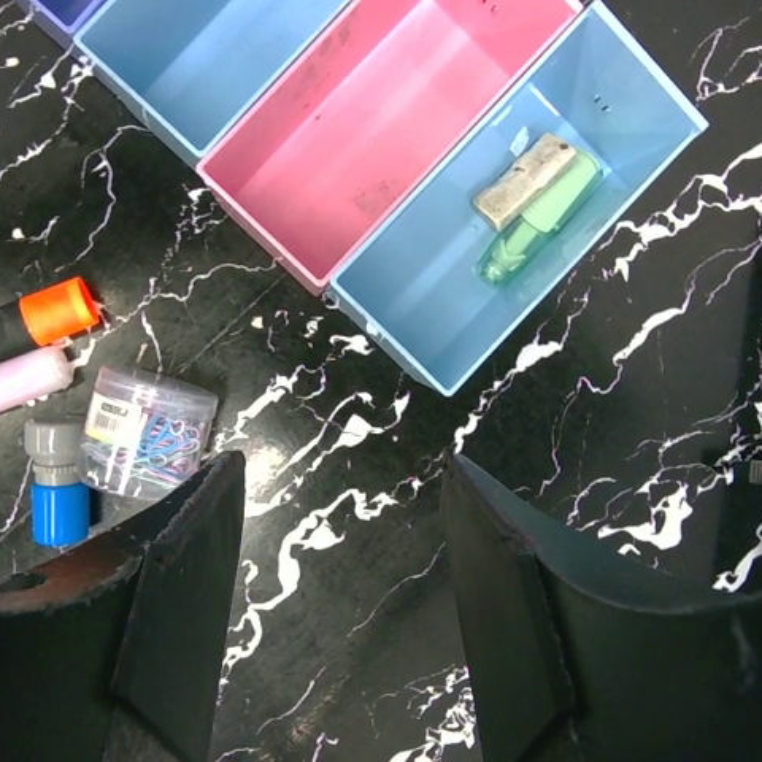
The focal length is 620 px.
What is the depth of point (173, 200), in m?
0.334
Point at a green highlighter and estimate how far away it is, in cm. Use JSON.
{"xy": [556, 205], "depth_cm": 32.6}
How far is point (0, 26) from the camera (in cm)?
32.6
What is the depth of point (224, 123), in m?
0.329
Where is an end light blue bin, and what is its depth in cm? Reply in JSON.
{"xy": [411, 289], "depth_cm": 33.9}
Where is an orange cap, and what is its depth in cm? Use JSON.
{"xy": [62, 310], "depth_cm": 31.8}
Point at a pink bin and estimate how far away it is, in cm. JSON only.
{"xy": [400, 75], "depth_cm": 33.3}
